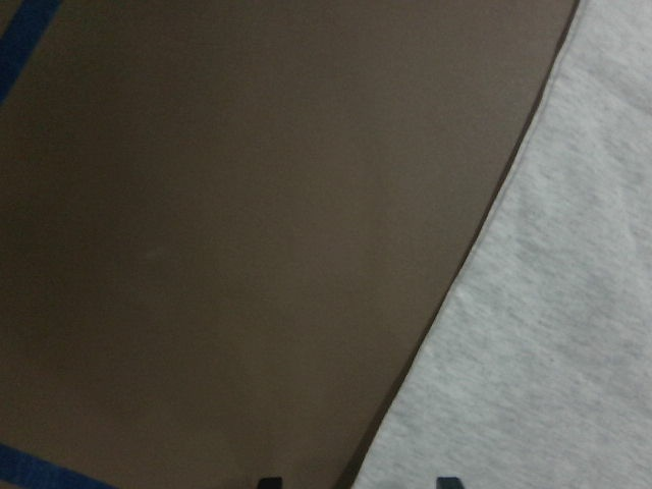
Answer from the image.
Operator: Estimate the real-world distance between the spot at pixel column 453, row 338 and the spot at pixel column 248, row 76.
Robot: 118 mm
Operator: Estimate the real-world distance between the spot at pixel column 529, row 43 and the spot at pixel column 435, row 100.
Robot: 46 mm
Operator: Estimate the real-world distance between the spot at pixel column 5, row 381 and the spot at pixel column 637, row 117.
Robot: 247 mm
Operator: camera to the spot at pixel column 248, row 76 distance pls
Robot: 163 mm
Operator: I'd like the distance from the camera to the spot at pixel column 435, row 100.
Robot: 174 mm
